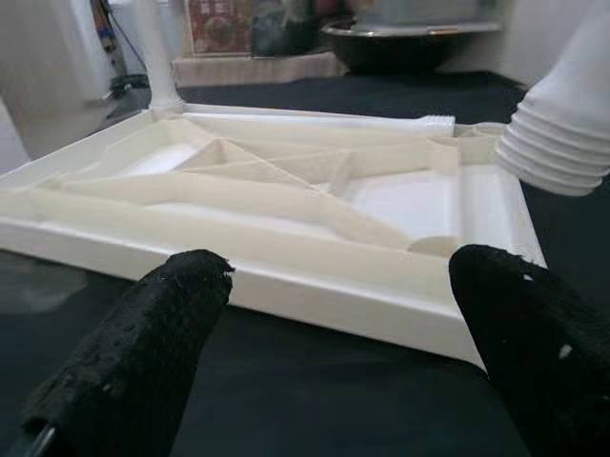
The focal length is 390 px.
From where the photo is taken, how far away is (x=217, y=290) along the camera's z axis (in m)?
0.10

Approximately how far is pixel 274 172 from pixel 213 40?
2.754ft

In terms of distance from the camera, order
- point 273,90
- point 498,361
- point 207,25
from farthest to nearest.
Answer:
point 207,25, point 273,90, point 498,361

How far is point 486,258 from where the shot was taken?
0.287 feet

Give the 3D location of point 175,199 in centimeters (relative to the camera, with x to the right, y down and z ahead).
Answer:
(-11.7, -2.6, 33.9)

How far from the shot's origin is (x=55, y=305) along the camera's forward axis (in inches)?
10.33

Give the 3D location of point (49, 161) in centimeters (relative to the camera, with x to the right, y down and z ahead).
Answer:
(-23.5, -6.1, 34.7)

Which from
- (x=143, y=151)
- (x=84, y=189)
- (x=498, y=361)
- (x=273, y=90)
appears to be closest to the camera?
(x=498, y=361)

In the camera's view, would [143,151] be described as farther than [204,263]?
Yes

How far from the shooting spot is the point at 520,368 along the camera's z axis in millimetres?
73

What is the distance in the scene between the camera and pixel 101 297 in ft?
0.88

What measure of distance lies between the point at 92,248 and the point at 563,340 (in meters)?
0.28

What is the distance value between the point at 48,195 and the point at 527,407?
1.164ft

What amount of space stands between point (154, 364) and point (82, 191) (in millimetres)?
319

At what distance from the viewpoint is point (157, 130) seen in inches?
17.63

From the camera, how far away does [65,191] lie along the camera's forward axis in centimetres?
32.4

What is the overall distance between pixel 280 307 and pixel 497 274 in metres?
0.18

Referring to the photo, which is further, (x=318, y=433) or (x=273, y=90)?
(x=273, y=90)

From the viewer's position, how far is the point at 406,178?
1.146 ft

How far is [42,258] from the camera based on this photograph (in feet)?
0.97

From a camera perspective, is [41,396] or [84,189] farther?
[84,189]

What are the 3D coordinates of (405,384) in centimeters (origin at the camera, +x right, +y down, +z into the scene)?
(5.4, 8.7, 21.5)

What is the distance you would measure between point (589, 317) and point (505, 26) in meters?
0.95
